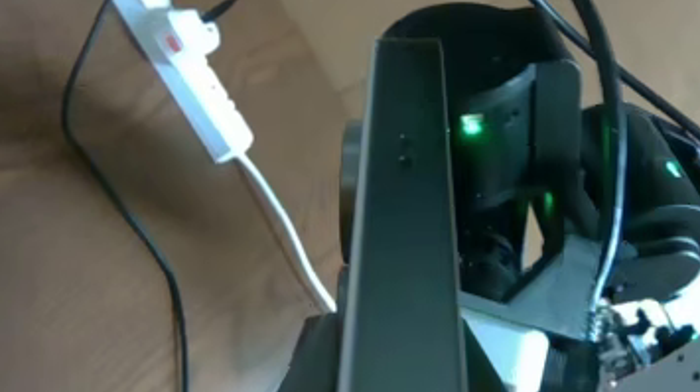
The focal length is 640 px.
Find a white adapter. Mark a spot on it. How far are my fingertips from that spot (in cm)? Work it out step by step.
Where the fingertips would meet: pixel (404, 349), depth: about 9.5 cm
White adapter: pixel (176, 36), depth: about 60.7 cm
Ahead = object depth - fingertip depth = 60.7 - 9.5 = 51.2 cm
Right of the fingertips: about -22.1 cm
Down from the fingertips: about -11.6 cm
Straight-line distance = sqrt(ahead^2 + right^2 + down^2) = sqrt(51.2^2 + (-22.1)^2 + (-11.6)^2) = 57.0 cm
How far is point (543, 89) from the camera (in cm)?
23.0
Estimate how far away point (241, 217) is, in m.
0.638
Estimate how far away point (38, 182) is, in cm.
44.0
